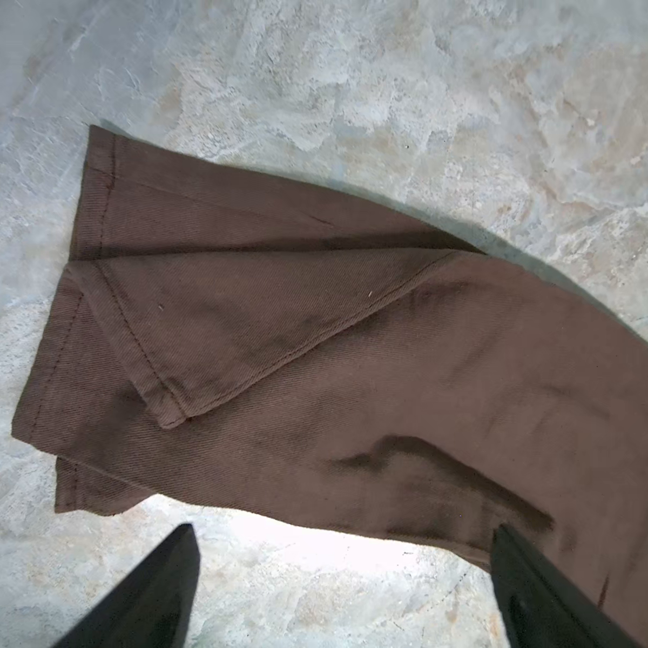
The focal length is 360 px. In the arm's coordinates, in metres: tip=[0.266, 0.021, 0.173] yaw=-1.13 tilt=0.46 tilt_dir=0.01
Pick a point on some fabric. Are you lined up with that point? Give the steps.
Fabric: pixel (292, 360)
Going straight down, the gripper lands at: (293, 404)
Gap right in the image ≈ -0.001 m
Gap up in the image ≈ 0.028 m
Image right, in the arm's axes = (cos(yaw), sin(yaw)) = (cos(-1.13), sin(-1.13)) = (0.427, -0.904)
Image up, in the arm's axes = (-sin(yaw), cos(yaw)) = (0.904, 0.427)
Move = gap right × image right + gap up × image up = -0.001 × (0.427, -0.904) + 0.028 × (0.904, 0.427) = (0.025, 0.013) m
Target = tip + move = (0.266, 0.021) + (0.025, 0.013) = (0.291, 0.034) m
Length of the move = √(0.025² + 0.013²) = 0.028 m
Lined up (within 0.02 m)? 0.028 ≥ 0.02, so no
